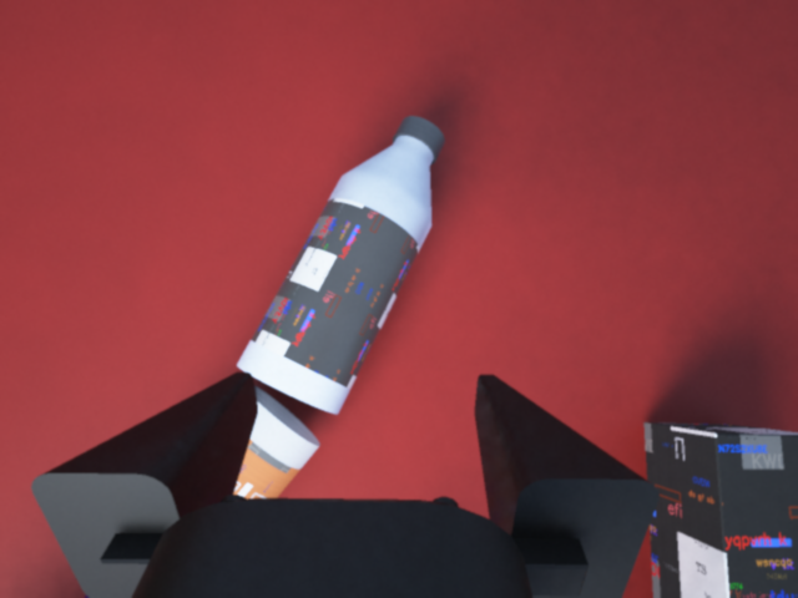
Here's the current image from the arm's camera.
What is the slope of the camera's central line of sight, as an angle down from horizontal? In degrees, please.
78°
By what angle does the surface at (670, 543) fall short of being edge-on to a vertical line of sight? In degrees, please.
0°
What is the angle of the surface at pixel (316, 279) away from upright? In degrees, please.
68°
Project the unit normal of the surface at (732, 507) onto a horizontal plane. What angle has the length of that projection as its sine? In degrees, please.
0°
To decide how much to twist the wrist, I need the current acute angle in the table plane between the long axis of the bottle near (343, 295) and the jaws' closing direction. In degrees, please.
65°
